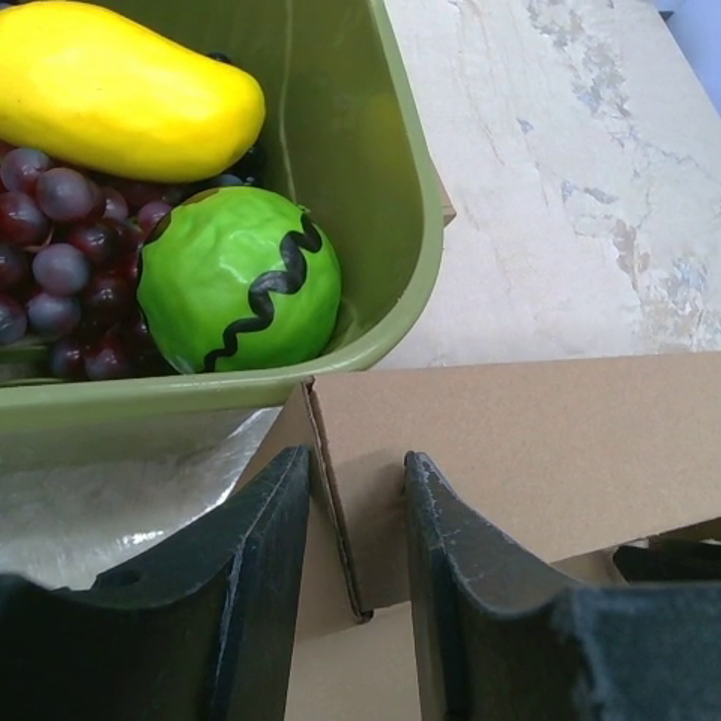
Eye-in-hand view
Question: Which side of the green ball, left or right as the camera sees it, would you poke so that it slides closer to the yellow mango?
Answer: right

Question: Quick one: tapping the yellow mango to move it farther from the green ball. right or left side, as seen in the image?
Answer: right

